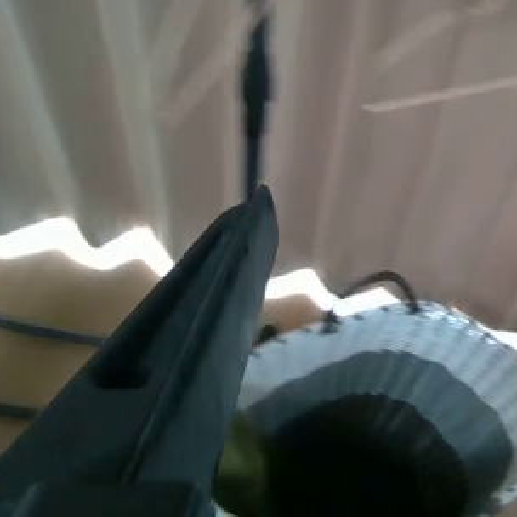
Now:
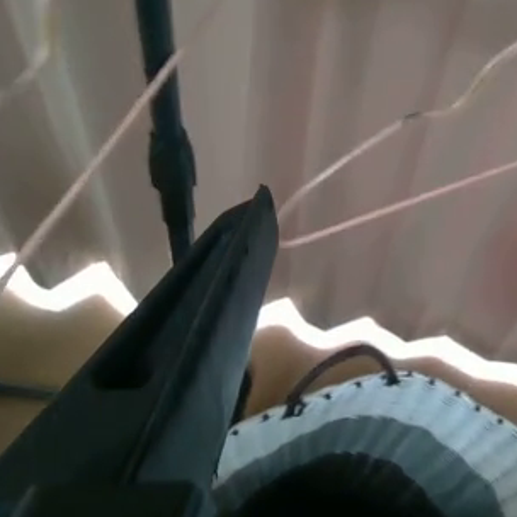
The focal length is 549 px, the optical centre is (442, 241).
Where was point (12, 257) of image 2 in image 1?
[66, 217]
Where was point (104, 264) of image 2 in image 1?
[147, 228]
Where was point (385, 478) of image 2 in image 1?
[402, 421]
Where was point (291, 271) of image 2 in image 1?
[315, 243]
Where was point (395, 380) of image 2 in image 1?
[416, 308]
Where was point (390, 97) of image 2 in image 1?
[414, 66]
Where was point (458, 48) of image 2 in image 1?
[474, 21]
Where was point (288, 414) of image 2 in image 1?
[325, 330]
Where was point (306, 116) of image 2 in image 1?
[341, 83]
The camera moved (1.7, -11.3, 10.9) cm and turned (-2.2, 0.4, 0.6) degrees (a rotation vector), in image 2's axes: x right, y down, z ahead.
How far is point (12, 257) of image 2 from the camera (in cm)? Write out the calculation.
Match in image 1: (66, 217)
Lens distortion: too large to triangulate
Depth by eye ≈ 103.6 cm
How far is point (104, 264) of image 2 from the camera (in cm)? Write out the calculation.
Match in image 1: (147, 228)
Lens distortion: too large to triangulate
Depth by eye ≈ 105.0 cm
